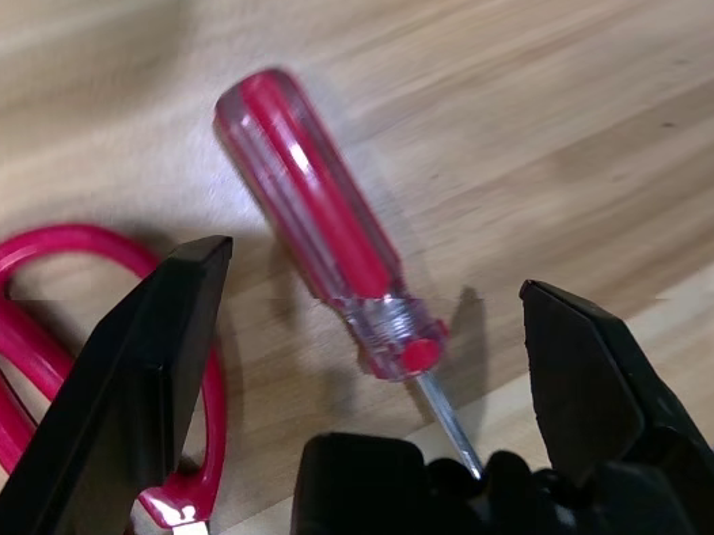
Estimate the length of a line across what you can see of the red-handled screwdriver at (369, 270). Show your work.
Physical size ≈ 2.3 cm
Endpoints: (320, 300), (397, 254)
Size in the image = √((397 − 320)² + (300 − 254)²) = 90 px
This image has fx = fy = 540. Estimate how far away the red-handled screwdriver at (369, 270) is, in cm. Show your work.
Depth = focal length × physical size ÷ size in the image = 540 × 2.3 ÷ 90 = 13.8 cm
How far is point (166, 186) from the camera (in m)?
0.141
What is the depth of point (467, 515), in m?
0.057
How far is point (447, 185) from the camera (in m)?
0.155
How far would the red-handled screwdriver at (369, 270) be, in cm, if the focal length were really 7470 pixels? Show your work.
Depth = focal length × physical size ÷ size in the image = 7470 × 2.3 ÷ 90 = 190.9 cm
